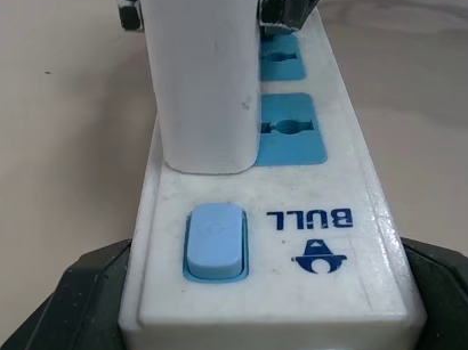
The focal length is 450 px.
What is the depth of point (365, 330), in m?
0.08
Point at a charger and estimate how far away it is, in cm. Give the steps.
Pixel: (199, 54)
Edge pixels: (148, 60), (259, 60)
Span in the image = 259 - 148 = 111 px
Actual span ≈ 2.2 cm
Depth = focal length · actual span / span in the image = 450 · 2.2 / 111 = 8.9 cm
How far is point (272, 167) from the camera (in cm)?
10.8
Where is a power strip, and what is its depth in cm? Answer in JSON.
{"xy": [269, 254], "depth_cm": 9.1}
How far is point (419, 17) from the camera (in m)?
0.23
